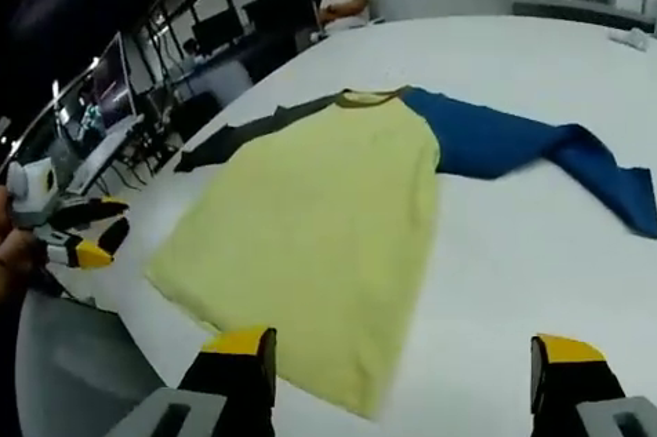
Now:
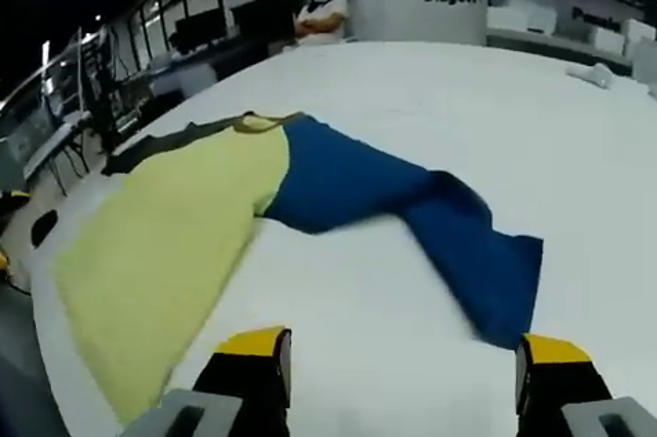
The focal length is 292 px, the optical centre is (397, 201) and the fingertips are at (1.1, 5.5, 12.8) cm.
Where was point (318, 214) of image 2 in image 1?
[491, 163]
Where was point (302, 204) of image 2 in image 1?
[471, 158]
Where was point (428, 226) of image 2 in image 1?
[576, 165]
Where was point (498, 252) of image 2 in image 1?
[627, 180]
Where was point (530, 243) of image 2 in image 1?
[642, 173]
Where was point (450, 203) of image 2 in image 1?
[584, 147]
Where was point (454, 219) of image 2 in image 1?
[590, 159]
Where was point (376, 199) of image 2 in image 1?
[533, 147]
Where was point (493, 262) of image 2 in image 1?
[626, 186]
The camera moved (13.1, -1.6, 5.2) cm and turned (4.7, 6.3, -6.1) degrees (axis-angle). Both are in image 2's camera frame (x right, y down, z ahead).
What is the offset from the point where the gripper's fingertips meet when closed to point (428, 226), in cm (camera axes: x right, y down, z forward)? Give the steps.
Match in image 1: (576, 165)
Lens distortion: too large to triangulate
Depth: about 22.1 cm
Right of the camera = (x - centre x) * depth / focal length = (428 - 397) * 22.1 / 292 = 2.3 cm
Down from the camera = (y - centre y) * depth / focal length = (226 - 201) * 22.1 / 292 = 1.9 cm
From the fingertips = (right, down, depth) - fingertips = (2.3, 1.9, 22.1) - (1.1, 5.5, 12.8) = (1.2, -3.6, 9.3) cm
Is that point where the fingertips would close? no
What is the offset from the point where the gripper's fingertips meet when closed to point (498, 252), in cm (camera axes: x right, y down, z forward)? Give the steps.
Match in image 1: (627, 180)
Lens distortion: too large to triangulate
Depth: about 19.6 cm
Right of the camera: about 7.2 cm
Down from the camera: about 3.6 cm
From the fingertips = (right, down, depth) - fingertips = (7.2, 3.6, 19.6) - (1.1, 5.5, 12.8) = (6.1, -1.9, 6.8) cm
Is that point where the fingertips would close? no
